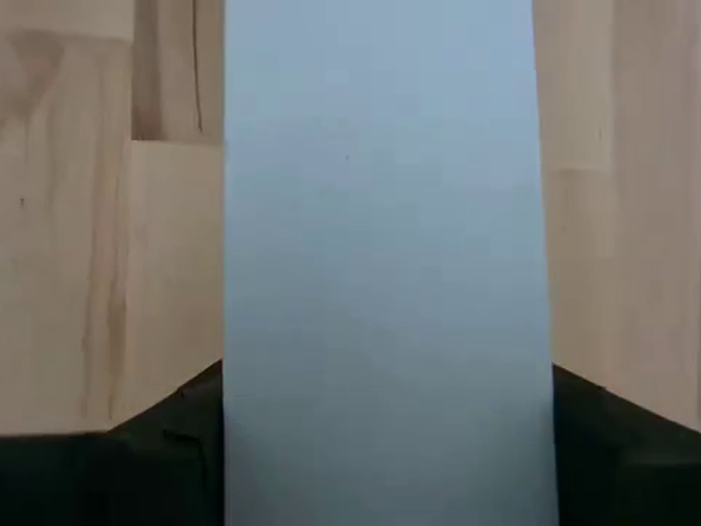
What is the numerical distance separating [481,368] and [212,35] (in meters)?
0.13

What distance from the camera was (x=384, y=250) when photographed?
0.07 m

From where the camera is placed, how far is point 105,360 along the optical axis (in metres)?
0.14

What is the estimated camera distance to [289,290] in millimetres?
71

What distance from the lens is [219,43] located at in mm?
150

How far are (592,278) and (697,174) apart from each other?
0.07 meters

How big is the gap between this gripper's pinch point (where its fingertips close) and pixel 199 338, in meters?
0.06

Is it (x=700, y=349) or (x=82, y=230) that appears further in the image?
(x=700, y=349)

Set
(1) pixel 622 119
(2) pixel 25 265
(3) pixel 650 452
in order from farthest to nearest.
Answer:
(1) pixel 622 119, (2) pixel 25 265, (3) pixel 650 452

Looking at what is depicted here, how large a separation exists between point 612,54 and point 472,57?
0.493 ft

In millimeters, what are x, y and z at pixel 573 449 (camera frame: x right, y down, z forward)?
(32, 27, 69)

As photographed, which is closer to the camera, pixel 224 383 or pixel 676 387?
pixel 224 383

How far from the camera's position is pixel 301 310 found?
0.231ft

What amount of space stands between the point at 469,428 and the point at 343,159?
44mm

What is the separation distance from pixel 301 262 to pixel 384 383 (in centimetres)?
2.2

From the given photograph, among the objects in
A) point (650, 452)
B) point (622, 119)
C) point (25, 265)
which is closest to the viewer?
point (650, 452)

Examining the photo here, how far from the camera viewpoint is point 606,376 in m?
0.18

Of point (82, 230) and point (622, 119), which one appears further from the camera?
point (622, 119)

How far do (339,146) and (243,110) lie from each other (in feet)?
0.06

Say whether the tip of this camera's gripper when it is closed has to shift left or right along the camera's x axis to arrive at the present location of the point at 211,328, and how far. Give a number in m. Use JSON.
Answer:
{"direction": "left", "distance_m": 0.049}

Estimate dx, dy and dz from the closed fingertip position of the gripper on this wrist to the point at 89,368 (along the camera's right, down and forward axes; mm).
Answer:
(-82, 12, 26)

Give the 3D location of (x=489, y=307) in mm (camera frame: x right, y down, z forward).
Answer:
(21, 7, 73)

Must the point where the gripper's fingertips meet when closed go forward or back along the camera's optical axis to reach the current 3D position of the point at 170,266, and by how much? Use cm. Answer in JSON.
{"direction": "forward", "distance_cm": 3.3}

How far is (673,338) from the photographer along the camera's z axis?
193mm

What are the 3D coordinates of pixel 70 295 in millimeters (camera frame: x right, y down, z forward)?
(-83, 10, 135)

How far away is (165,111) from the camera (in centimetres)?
14.5

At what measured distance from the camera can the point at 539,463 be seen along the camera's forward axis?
0.07 metres
